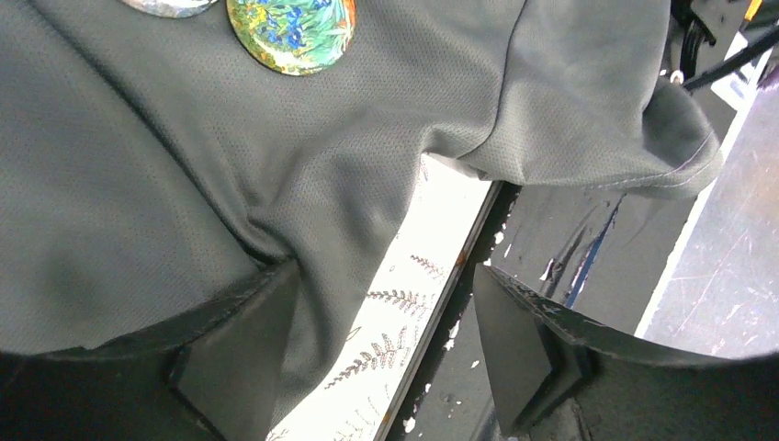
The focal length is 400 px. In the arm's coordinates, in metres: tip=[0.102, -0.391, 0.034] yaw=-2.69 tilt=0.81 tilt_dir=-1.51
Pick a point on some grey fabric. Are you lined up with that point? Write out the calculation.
Grey fabric: at (198, 165)
Where the gripper would land if it went straight down: (375, 267)
Error right in the image ~ -0.063 m
Error up in the image ~ 0.040 m
Image right, in the arm's axes = (cos(yaw), sin(yaw)) = (cos(-2.69), sin(-2.69)) = (-0.900, -0.436)
Image up, in the arm's axes = (-sin(yaw), cos(yaw)) = (0.436, -0.900)
Move = error right * image right + error up * image up = -0.063 * (-0.900, -0.436) + 0.040 * (0.436, -0.900) = (0.074, -0.009) m
Target = tip + move = (0.102, -0.391) + (0.074, -0.009) = (0.176, -0.400) m
Length of the move = sqrt(0.074**2 + (-0.009)**2) = 0.075 m
Lined up (within 0.02 m)? 0.075 >= 0.02, so no
